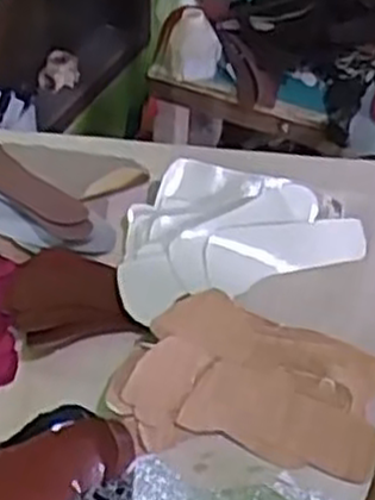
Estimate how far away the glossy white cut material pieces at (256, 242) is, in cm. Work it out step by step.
Endpoints: (119, 294), (359, 220)
Physical size ≈ 25.1 cm
Size in the image = √((359 - 119)² + (294 - 220)²) = 251 px
Focal length ≈ 900 px
Distance from the camera = focal length · physical size / size in the image = 900 · 25.1 / 251 = 90.0 cm
